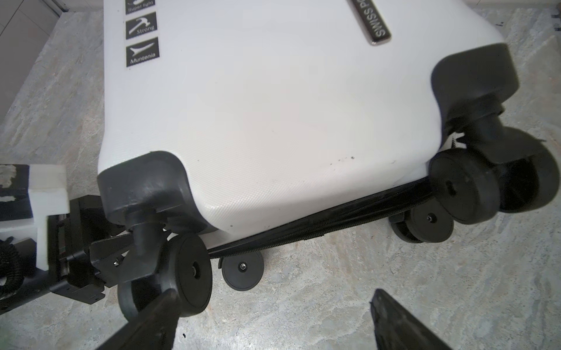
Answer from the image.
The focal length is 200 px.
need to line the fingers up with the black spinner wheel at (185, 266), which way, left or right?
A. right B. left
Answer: B
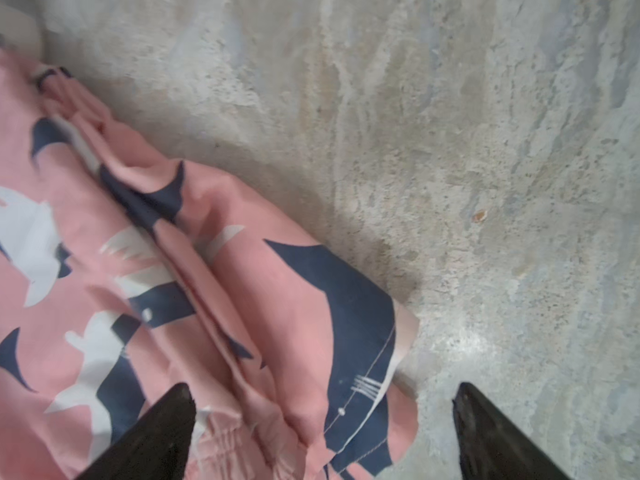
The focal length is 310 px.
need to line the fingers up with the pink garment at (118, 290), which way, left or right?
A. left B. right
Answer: A
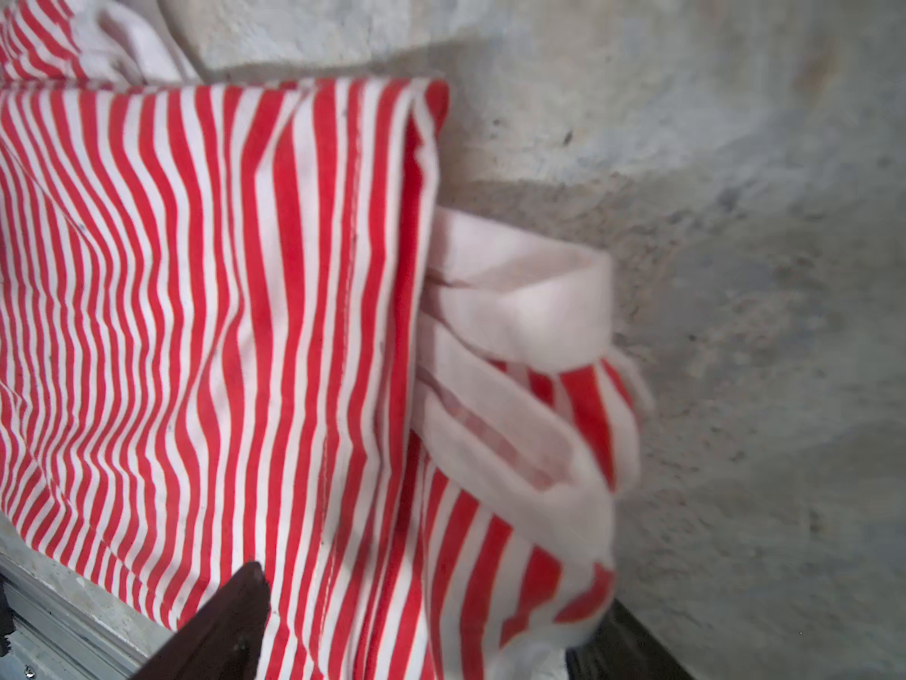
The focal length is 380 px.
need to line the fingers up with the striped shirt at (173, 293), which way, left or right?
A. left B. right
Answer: A
